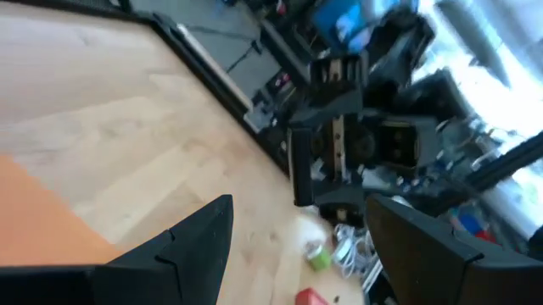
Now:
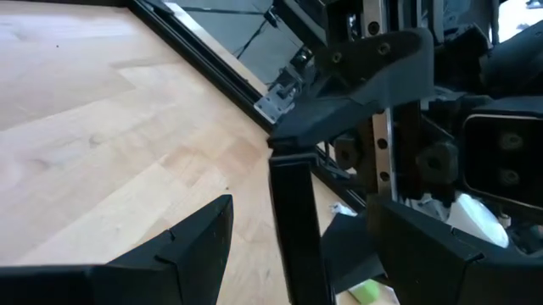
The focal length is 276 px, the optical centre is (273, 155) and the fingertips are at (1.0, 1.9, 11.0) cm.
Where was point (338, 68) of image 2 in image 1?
[317, 94]
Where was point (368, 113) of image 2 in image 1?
[331, 118]
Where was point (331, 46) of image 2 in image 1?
[313, 83]
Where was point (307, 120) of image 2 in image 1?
[304, 116]
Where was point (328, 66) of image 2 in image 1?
[312, 93]
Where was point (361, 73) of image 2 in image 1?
[329, 97]
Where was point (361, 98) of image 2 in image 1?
[329, 109]
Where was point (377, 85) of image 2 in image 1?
[337, 103]
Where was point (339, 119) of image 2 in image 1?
[319, 118]
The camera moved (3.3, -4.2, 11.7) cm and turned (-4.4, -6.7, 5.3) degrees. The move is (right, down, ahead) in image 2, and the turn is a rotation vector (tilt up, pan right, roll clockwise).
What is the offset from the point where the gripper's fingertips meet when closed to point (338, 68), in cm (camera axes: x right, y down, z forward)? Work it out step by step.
Same point in image 1: (317, 94)
Lens distortion: small
Without the rotation = (317, 94) rotated by (4.4, 6.7, -5.3) degrees = (345, 64)
Parallax in x = 345 − 338 = 7 px, too small to triangulate
Estimated depth ≈ 13.6 cm
Right of the camera = (x − centre x) × depth / focal length = (338 − 273) × 13.6 / 276 = 3.2 cm
Down from the camera = (y − centre y) × depth / focal length = (68 − 155) × 13.6 / 276 = -4.3 cm
Offset = (right, down, depth) − fingertips = (3.2, -4.3, 13.6) − (1.0, 1.9, 11.0) = (2.2, -6.2, 2.6) cm
Is that point where the fingertips would close? no
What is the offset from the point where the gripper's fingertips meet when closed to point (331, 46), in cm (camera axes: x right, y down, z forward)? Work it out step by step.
Same point in image 1: (313, 83)
Lens distortion: small, but there's too little parallax to triangulate reliably
Estimated depth ≈ 13.8 cm
Right of the camera = (x − centre x) × depth / focal length = (331 − 273) × 13.8 / 276 = 2.9 cm
Down from the camera = (y − centre y) × depth / focal length = (46 − 155) × 13.8 / 276 = -5.5 cm
Offset = (right, down, depth) − fingertips = (2.9, -5.5, 13.8) − (1.0, 1.9, 11.0) = (1.9, -7.4, 2.8) cm
Is that point where the fingertips would close? no
